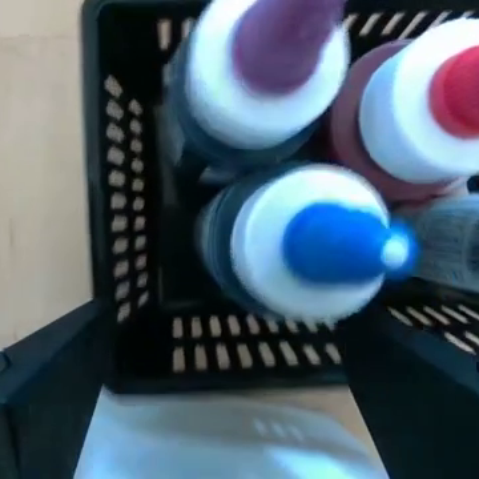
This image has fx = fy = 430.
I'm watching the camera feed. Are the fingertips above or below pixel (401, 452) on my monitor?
above

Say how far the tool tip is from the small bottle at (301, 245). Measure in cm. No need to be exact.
about 4 centimeters

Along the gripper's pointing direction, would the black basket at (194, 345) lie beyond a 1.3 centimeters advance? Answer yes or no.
yes

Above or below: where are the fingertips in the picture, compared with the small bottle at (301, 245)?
below

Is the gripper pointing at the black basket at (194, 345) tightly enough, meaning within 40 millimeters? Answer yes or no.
yes

